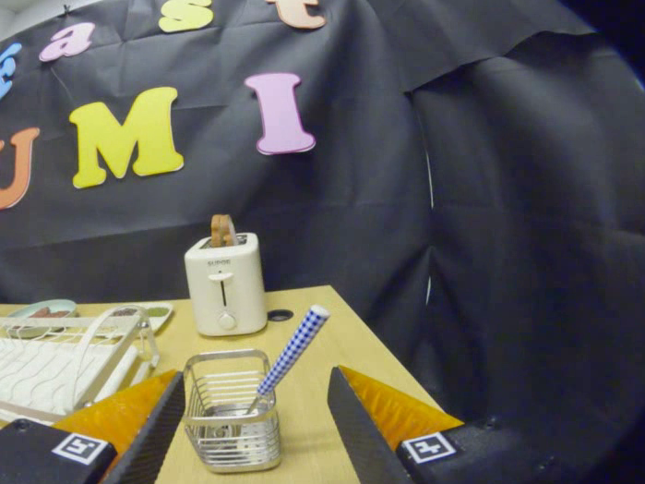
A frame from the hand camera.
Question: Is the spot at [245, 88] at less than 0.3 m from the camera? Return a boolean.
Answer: false

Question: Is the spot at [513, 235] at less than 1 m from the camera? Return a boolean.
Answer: true

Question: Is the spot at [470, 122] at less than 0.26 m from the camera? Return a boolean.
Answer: false

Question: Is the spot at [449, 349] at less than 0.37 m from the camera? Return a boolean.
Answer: false

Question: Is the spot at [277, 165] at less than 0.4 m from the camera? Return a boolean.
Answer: false

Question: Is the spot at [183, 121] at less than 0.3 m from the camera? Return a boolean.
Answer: false

